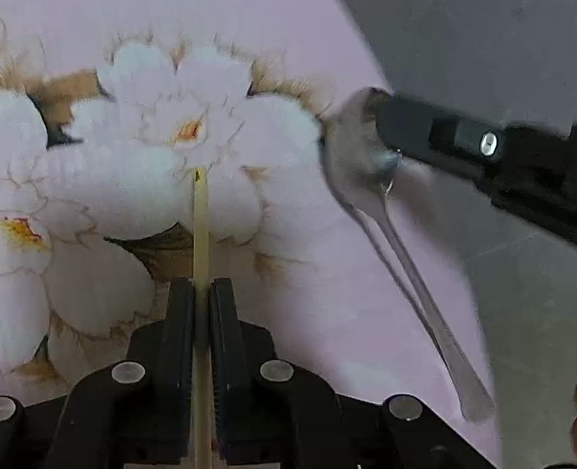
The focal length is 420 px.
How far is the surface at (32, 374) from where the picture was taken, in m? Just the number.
0.109
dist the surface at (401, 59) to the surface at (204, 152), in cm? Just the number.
52.8
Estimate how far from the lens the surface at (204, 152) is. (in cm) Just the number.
15.7
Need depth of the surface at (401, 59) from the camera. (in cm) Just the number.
58.2
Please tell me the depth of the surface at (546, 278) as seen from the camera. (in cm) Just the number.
47.0
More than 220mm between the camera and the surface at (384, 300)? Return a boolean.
False
